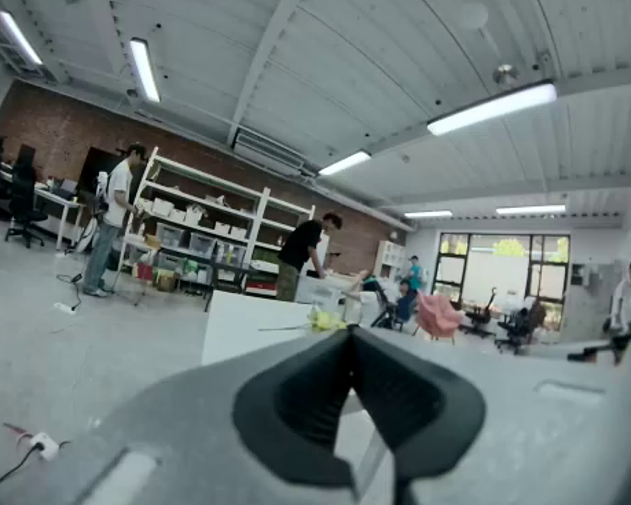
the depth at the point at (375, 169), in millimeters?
3789 mm.

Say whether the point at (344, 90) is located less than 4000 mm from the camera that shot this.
Yes.

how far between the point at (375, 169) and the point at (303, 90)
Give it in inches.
85.9 in.

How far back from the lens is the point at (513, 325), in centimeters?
307.0 cm.

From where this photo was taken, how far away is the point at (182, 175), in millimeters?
3363 mm.

